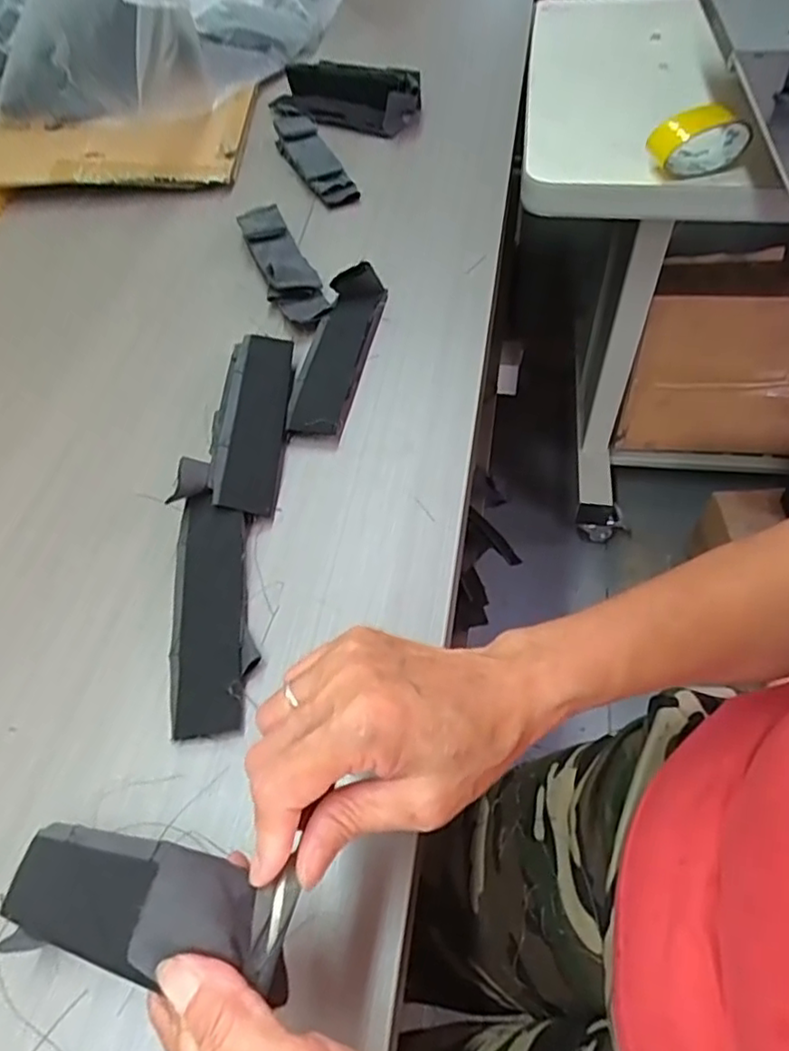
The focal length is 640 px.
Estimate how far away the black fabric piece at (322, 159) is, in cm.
77.3
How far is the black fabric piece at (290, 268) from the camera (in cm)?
63.1
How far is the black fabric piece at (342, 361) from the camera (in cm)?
54.4
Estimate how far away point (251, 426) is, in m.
0.488
